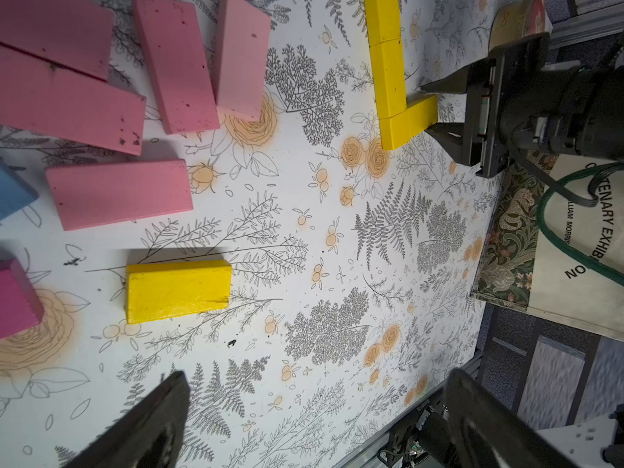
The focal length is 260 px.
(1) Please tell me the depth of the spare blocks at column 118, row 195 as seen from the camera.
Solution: 0.137 meters from the camera.
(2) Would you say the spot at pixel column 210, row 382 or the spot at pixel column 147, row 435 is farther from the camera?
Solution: That would be the spot at pixel column 210, row 382.
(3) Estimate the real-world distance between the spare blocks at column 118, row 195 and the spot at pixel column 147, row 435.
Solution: ~0.110 meters
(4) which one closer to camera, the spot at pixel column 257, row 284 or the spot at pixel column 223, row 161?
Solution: The spot at pixel column 223, row 161 sits closer.
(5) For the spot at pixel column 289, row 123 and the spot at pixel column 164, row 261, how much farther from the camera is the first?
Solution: Close to 0.036 meters.
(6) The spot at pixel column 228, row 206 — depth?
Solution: It's roughly 0.191 meters from the lens.
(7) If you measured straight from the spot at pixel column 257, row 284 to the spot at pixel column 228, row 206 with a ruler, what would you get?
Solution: Looks like 0.067 meters.
